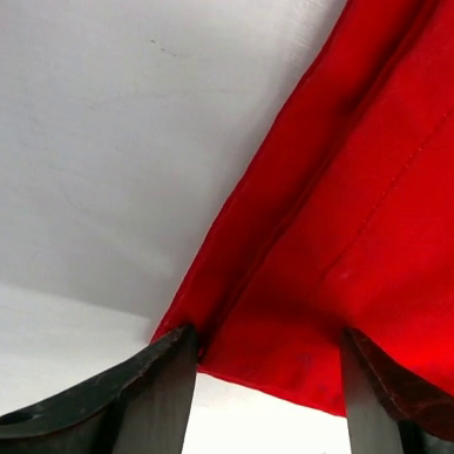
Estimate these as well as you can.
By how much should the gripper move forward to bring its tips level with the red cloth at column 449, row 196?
1.5 cm

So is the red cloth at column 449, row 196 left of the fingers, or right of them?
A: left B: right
B: right

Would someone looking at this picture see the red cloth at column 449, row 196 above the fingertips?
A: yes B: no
A: yes

